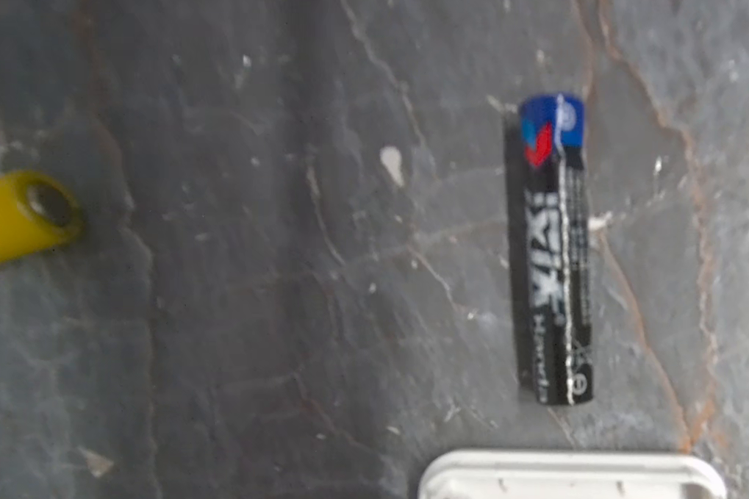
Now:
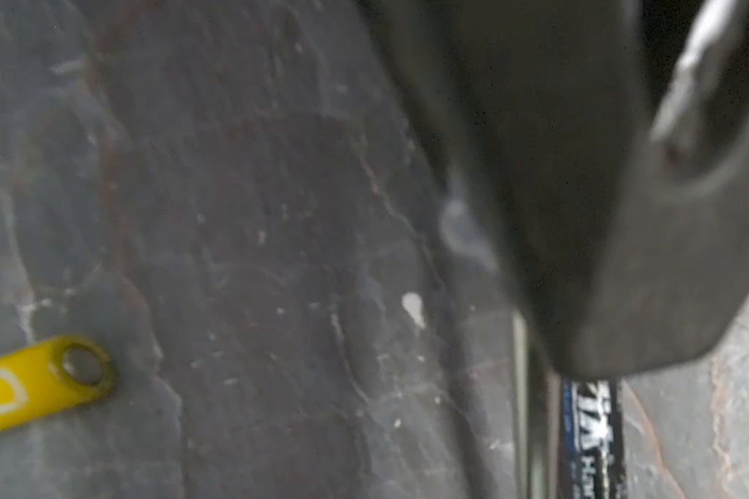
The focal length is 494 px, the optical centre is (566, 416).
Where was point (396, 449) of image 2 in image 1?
[370, 316]
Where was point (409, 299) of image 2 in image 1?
[387, 153]
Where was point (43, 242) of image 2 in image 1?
[15, 80]
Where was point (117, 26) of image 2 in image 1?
out of view
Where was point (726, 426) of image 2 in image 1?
[713, 304]
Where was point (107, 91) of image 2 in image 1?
out of view
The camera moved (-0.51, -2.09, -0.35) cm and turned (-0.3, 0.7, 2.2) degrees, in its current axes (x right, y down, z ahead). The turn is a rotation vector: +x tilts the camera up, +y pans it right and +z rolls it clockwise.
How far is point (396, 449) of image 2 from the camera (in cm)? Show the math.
Same point in image 1: (370, 316)
Lens distortion: small
With the camera's turn undone = (370, 316) rotated by (0.3, -0.7, -2.2) degrees = (359, 321)
Shift in y = 321 - 449 = -128 px
Pixels from centre = 321 - 416 = -95 px
Depth = (focal length · move down - pixels from centre · move ahead) / shift = (494 · (-2.09) - (-95) · (-0.35)) / (-128) = (-1032.46 - 33.25) / (-128) = -1065.71 / (-128) = 8.3 cm
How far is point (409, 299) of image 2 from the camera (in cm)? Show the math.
Same point in image 1: (387, 153)
Lens distortion: small, but non-square pixels can throw off triangulation
Depth ≈ 8.3 cm
